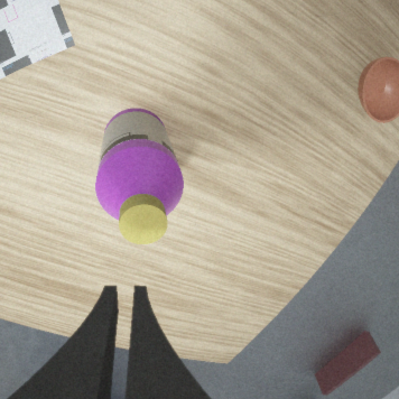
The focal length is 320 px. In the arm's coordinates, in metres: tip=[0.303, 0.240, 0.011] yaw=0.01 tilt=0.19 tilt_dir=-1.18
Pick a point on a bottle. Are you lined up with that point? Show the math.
Bottle: at (138, 175)
Where the gripper would land: (124, 219)
Error right in the picture: about 0.009 m
Error up in the picture: about 0.016 m
Picture right, in the arm's axes = (cos(yaw), sin(yaw)) = (cos(0.01), sin(0.01)) = (1.000, 0.010)
Picture up, in the arm's axes = (-sin(yaw), cos(yaw)) = (-0.010, 1.000)
Move = error right * picture right + error up * picture up = 0.009 * (1.000, 0.010) + 0.016 * (-0.010, 1.000) = (0.009, 0.016) m
Target = tip + move = (0.303, 0.240) + (0.009, 0.016) = (0.312, 0.256) m
Length of the move = sqrt(0.009^2 + 0.016^2) = 0.018 m
Lined up (within 0.02 m)? 0.018 < 0.02, so yes
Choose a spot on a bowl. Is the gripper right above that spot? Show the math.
Bowl: at (383, 89)
Where the gripper would land: (124, 219)
Error right in the picture: about 0.312 m
Error up in the picture: about 0.077 m
Picture right, in the arm's axes = (cos(yaw), sin(yaw)) = (cos(0.01), sin(0.01)) = (1.000, 0.010)
Picture up, in the arm's axes = (-sin(yaw), cos(yaw)) = (-0.010, 1.000)
Move = error right * picture right + error up * picture up = 0.312 * (1.000, 0.010) + 0.077 * (-0.010, 1.000) = (0.311, 0.080) m
Target = tip + move = (0.303, 0.240) + (0.311, 0.080) = (0.614, 0.320) m
Length of the move = sqrt(0.311^2 + 0.080^2) = 0.321 m
Lined up (within 0.02 m)? 0.321 >= 0.02, so no
